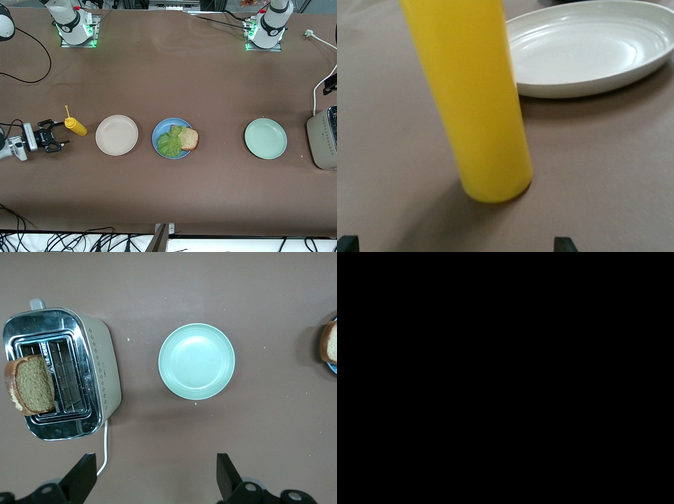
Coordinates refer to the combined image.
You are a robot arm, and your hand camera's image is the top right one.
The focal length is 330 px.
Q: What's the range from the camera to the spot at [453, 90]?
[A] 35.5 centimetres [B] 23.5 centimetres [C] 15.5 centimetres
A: C
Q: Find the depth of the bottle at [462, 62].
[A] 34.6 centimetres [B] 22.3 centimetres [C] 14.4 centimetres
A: C
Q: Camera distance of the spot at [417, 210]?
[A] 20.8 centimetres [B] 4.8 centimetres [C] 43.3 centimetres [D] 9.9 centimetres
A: A
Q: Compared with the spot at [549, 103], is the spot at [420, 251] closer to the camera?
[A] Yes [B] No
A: A
